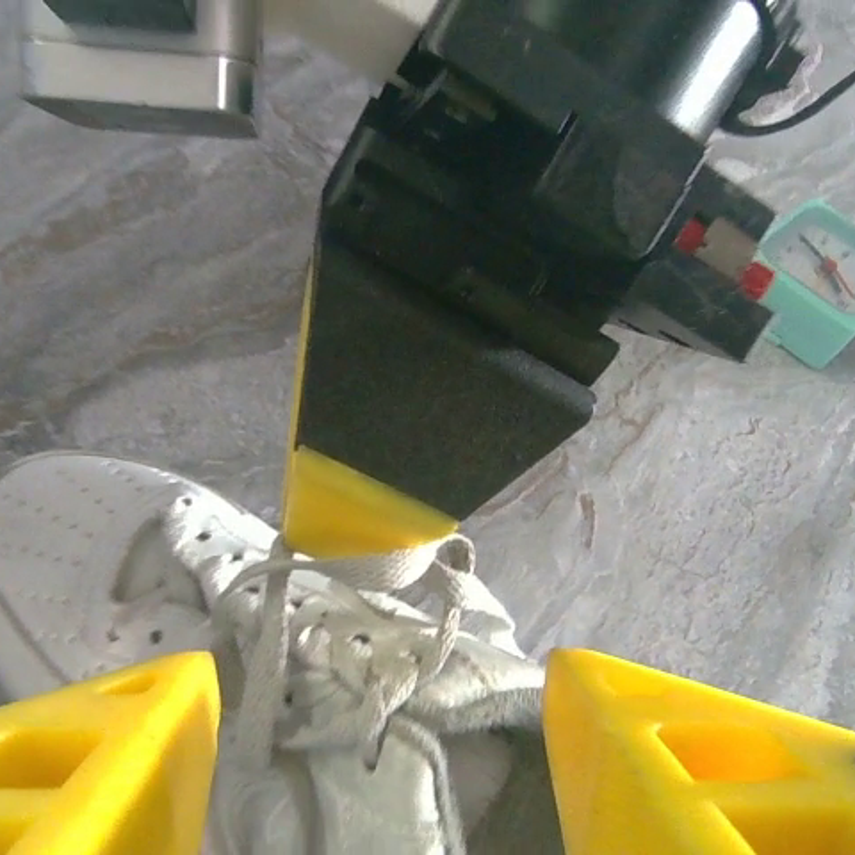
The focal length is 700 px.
Question: Which way is the teal square clock, left or right of the gripper jaws?
Answer: right

Question: I'm teleoperating. How do I nudge the gripper in its own frame to get to the white sneaker? No need to be exact.
Answer: 0 inches to the right, 2 inches down, 1 inch forward

Question: gripper pushed 20 inches where it points... still short of the teal square clock? (yes/no)
Answer: no

